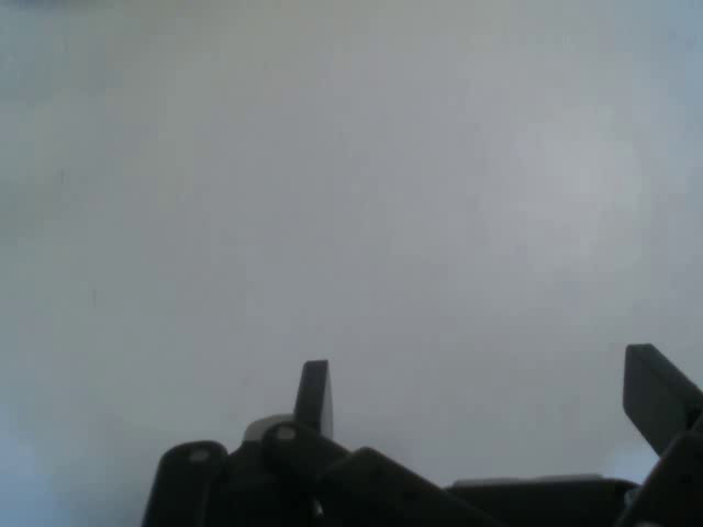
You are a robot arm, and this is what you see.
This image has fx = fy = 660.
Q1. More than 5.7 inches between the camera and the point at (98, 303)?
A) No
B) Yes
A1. B)

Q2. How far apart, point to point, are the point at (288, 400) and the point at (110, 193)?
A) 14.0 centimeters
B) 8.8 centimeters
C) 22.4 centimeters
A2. A)

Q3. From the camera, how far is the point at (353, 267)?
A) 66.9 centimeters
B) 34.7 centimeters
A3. B)

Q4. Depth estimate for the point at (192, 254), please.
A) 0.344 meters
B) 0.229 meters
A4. A)

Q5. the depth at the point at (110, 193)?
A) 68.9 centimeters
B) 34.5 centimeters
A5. B)

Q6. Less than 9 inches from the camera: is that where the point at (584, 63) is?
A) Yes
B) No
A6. B)

